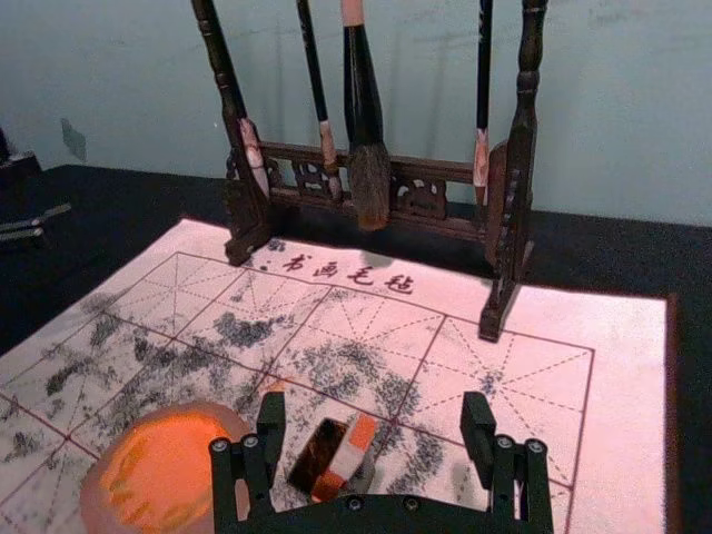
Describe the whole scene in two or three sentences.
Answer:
A dark carved rack with several brushes hanging from it stands on a table against a pale wall. In front of it lies a light mat with a printed grid, Chinese characters and many dark ink smudges. A black two-fingered gripper reaches in from the bottom, near a small block with orange ends and a rounded item with an orange top.
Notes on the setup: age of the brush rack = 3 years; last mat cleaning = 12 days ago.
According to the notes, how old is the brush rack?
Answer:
3 years
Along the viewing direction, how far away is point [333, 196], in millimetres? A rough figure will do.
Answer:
363 millimeters.
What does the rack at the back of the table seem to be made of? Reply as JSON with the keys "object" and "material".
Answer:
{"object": "rack", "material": "wood"}
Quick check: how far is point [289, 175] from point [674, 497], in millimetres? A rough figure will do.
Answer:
439 millimeters.
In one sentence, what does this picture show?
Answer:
A robot gripper is poised over an ink-stained calligraphy mat, with a rack of hanging brushes behind it.
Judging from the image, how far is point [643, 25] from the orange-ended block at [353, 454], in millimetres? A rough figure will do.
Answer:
349 millimeters.
